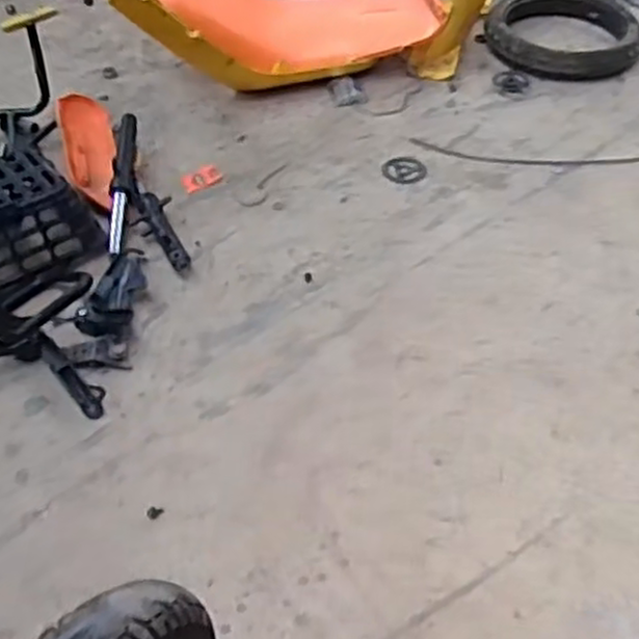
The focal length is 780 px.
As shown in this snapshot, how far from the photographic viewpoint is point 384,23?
1.836 metres

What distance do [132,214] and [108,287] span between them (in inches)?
7.85

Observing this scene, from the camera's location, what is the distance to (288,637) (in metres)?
0.902

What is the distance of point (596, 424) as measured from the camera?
3.640 feet

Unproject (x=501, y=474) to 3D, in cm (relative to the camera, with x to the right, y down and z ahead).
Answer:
(25.0, 21.3, 105.2)

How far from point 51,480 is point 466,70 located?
4.203 feet

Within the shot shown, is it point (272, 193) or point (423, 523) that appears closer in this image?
point (423, 523)

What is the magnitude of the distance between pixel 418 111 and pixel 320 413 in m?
0.827

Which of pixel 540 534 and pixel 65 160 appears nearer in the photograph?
pixel 540 534

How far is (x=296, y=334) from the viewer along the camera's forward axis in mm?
1233

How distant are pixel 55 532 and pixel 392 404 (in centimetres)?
48.8

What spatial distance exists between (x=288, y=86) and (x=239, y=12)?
191 millimetres

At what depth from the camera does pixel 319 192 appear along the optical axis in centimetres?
150.0

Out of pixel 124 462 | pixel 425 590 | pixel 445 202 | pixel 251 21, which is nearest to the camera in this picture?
pixel 425 590

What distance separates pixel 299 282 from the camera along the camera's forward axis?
52.03 inches

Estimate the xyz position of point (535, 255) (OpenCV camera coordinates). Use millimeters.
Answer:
(375, -112, 1336)

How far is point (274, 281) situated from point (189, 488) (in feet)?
1.391

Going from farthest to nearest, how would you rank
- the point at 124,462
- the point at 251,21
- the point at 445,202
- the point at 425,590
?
the point at 251,21 → the point at 445,202 → the point at 124,462 → the point at 425,590

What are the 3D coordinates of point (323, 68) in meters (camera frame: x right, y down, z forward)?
(0.010, -0.565, 1.761)

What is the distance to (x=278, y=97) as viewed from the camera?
1.778m

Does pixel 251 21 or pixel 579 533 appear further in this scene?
pixel 251 21

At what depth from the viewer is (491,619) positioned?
2.996 feet

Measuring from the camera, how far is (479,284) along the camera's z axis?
1.282 m
